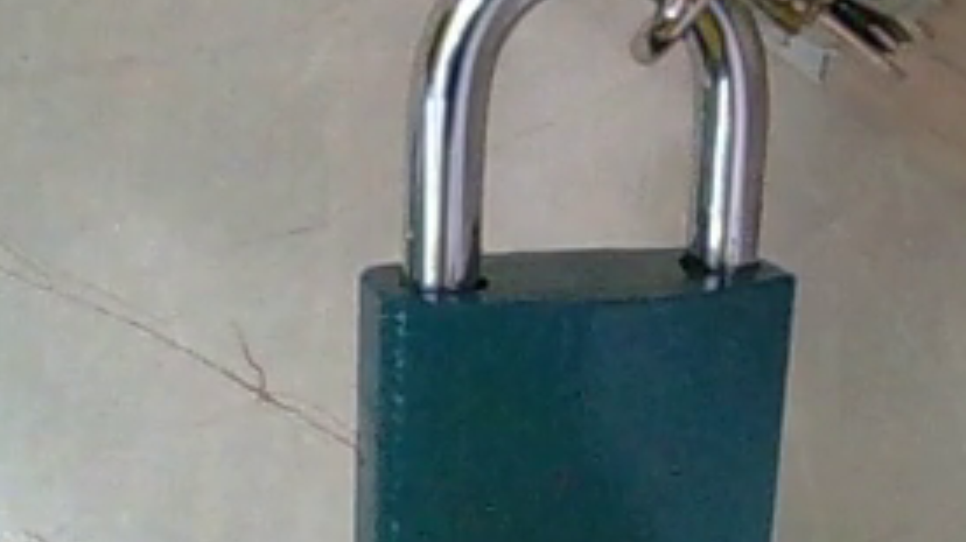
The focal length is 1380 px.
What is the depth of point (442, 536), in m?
0.074
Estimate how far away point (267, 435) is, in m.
0.136
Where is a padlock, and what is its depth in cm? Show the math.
Location: (572, 410)
Edge pixels: (361, 311), (788, 319)
Apparent size = sqrt((788 - 361)^2 + (319 - 311)^2) = 427 px
True size: about 2.4 cm
Distance = focal length * true size / apparent size = 1380 * 2.4 / 427 = 7.8 cm
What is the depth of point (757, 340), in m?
0.077
